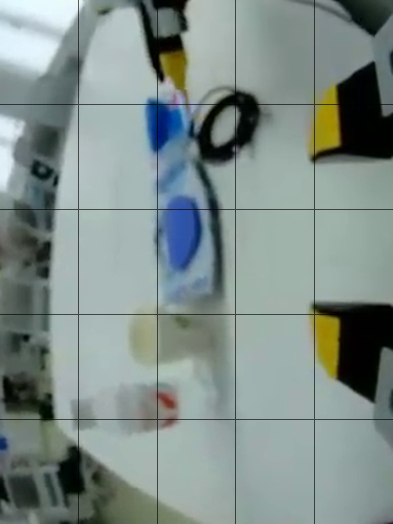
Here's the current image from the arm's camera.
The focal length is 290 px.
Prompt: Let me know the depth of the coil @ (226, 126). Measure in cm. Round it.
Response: 37 centimeters

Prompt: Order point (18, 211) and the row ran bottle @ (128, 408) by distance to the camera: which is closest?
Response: the row ran bottle @ (128, 408)

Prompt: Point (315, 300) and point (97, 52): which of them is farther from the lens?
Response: point (97, 52)

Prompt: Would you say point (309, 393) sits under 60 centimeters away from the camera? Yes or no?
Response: yes

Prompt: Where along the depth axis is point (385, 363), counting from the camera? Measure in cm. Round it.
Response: 6 centimeters

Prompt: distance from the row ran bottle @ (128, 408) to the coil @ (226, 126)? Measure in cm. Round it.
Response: 37 centimeters

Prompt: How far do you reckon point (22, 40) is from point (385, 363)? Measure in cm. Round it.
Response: 311 centimeters

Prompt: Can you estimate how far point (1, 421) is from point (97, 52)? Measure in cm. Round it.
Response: 497 centimeters

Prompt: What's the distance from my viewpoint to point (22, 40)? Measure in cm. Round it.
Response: 175 centimeters

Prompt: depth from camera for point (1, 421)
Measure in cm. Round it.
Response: 337 centimeters

